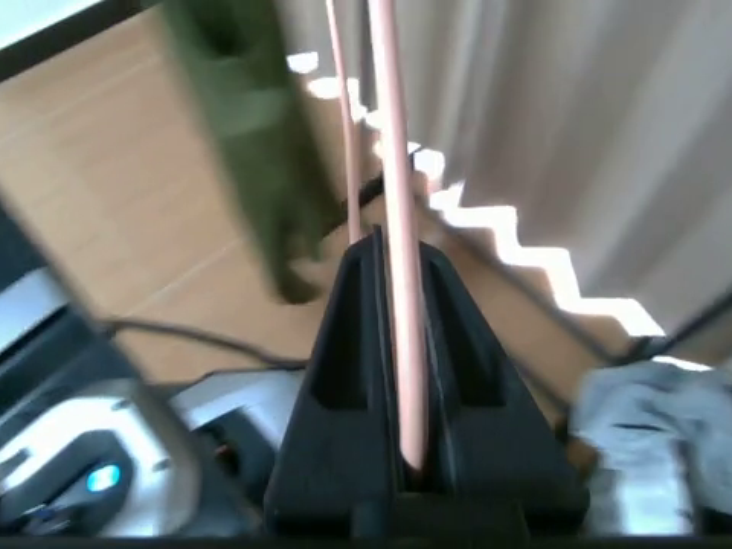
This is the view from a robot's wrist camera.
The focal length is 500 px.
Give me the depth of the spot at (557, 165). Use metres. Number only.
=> 0.981
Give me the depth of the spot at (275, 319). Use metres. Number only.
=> 1.181
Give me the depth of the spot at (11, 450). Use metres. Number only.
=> 0.364
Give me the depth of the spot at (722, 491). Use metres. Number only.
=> 0.592
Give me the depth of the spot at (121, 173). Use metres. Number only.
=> 1.412
